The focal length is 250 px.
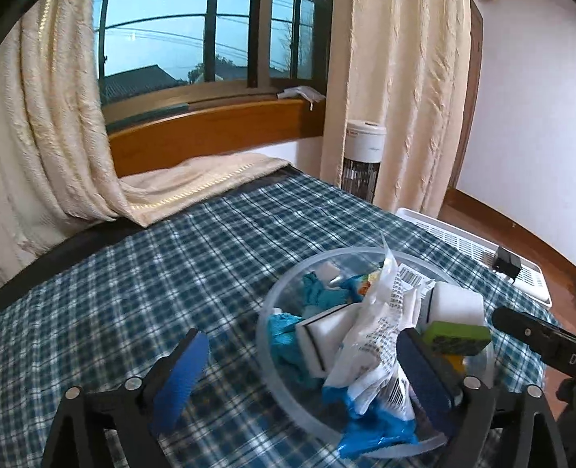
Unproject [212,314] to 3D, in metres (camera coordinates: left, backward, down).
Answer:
(0.080, -0.244, 0.083)

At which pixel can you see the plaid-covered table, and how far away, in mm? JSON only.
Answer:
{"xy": [140, 283], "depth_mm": 282}

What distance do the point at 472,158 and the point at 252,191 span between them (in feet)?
8.04

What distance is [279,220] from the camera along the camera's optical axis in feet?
1.31

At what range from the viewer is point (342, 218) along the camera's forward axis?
402 millimetres

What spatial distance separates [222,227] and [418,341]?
34.0 cm

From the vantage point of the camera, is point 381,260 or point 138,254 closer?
point 381,260

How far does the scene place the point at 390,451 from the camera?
0.342 ft

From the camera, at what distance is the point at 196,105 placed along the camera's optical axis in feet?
1.59

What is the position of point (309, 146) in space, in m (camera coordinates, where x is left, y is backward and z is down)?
(-0.061, -0.703, -0.258)

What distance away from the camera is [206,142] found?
0.50 meters

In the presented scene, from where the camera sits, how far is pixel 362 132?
1.887 ft

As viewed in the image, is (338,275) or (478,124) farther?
(478,124)

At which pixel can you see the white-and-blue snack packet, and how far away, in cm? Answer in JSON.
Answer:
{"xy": [377, 340], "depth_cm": 12.2}

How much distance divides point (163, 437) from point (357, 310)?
19.4cm

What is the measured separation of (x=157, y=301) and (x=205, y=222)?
0.17 metres

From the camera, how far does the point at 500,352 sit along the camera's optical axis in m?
0.18

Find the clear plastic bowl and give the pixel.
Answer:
(275, 376)

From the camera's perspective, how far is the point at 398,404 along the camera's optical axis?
4.23 inches

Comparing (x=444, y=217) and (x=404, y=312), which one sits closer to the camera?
(x=404, y=312)
